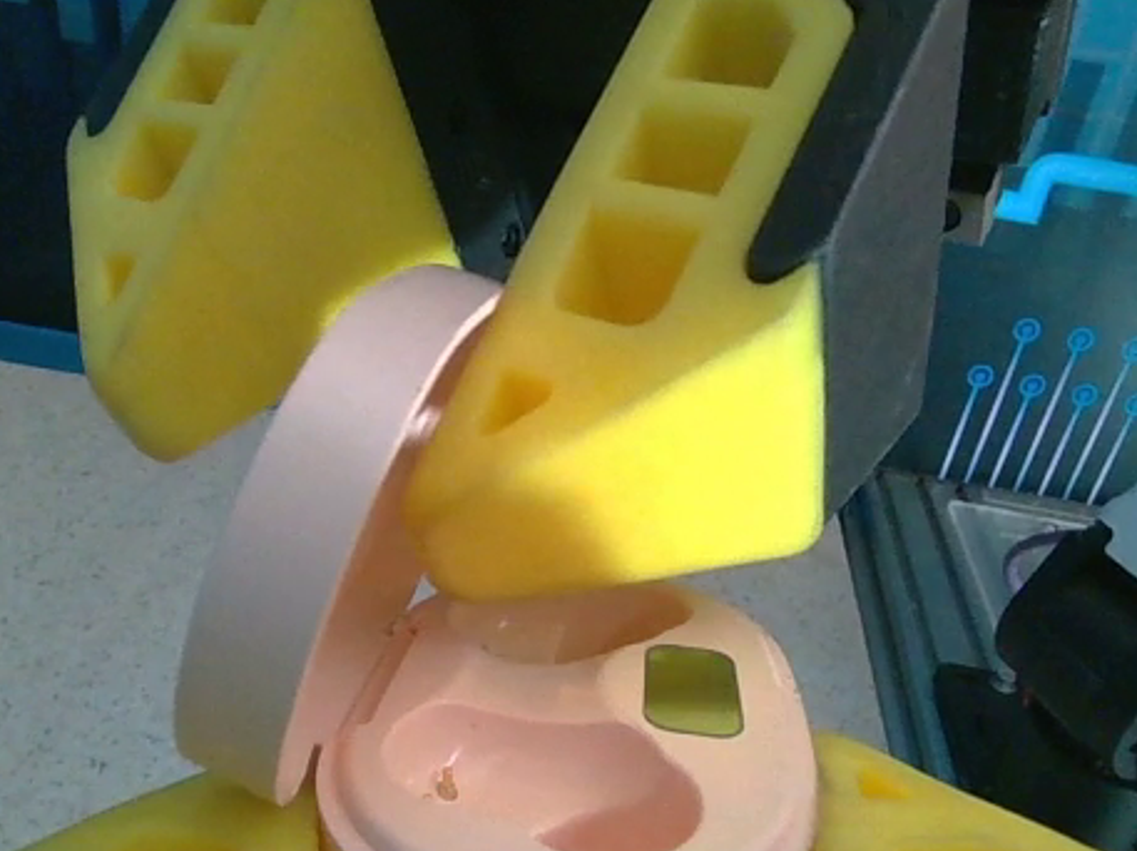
Which way should I slide the crop box to centre the lid, right or left?
Answer:
Left
If you covered the half of the photo that does show the lid, which half would stay visible, right or left?
Answer:
Right
